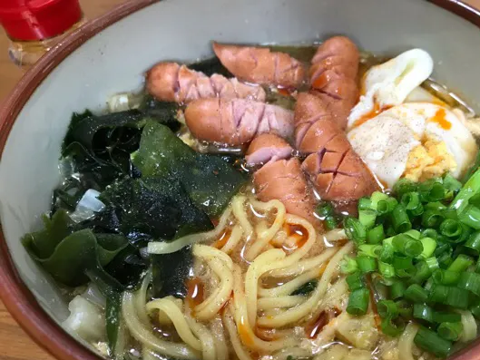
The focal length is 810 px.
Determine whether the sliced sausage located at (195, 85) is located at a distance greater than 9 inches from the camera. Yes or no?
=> Yes
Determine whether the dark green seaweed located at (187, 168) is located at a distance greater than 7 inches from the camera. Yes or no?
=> Yes
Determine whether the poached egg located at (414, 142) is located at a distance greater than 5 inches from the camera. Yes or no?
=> Yes
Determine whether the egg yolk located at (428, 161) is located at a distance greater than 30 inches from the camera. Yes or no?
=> No
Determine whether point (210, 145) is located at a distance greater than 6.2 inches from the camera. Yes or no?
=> Yes
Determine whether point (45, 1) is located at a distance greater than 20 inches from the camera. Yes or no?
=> No
